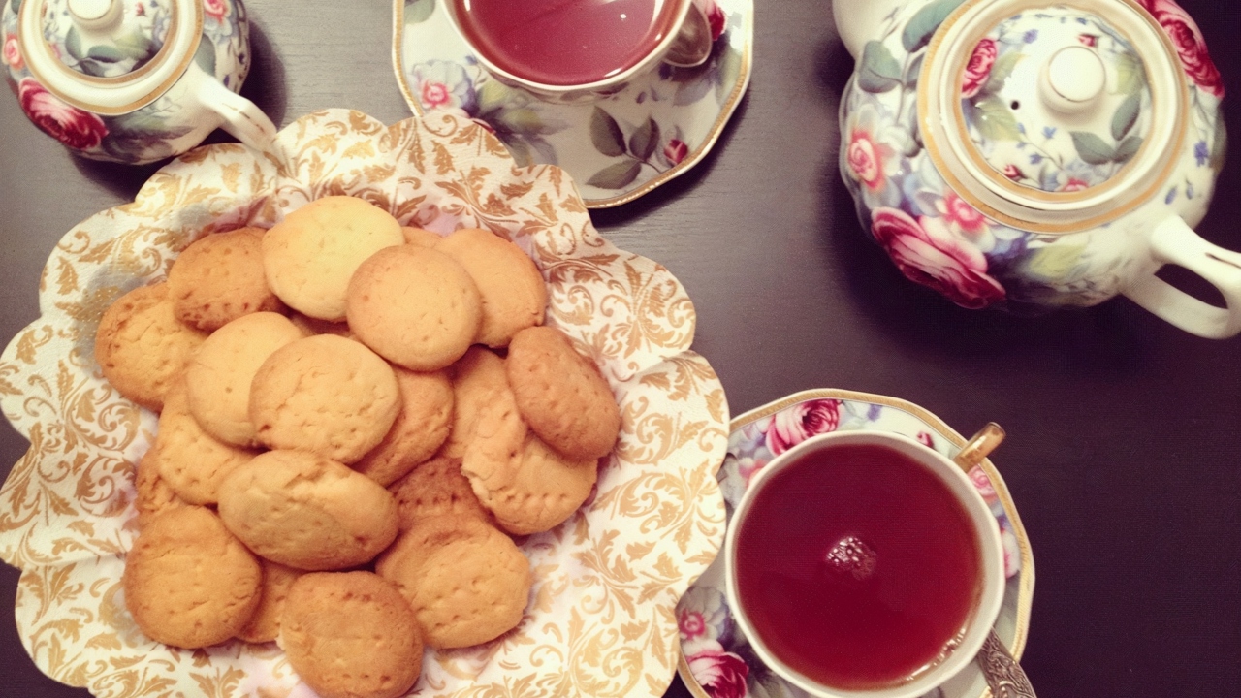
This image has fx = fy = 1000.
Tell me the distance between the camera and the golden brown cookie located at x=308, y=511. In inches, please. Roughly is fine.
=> 13 in
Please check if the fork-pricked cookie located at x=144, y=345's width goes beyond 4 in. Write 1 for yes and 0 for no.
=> 0
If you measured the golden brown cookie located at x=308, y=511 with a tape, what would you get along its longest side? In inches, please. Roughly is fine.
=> 2 in
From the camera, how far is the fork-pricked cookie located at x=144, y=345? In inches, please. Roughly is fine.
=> 14 in
